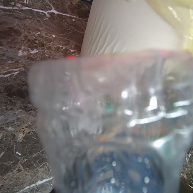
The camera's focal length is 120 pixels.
The camera sees point (x=94, y=51) at a depth of twenty-six centimetres.
Looking at point (x=15, y=185) and point (x=28, y=89), the one further back is point (x=28, y=89).
Point (x=157, y=46) and point (x=2, y=135) are thirty-three centimetres apart.
The estimated distance from point (x=94, y=51) to point (x=28, y=89) is eighteen centimetres.
The distance from the camera to point (x=2, y=135) is twenty-seven centimetres.
The range from the camera to point (x=39, y=36) is thirty-five centimetres.
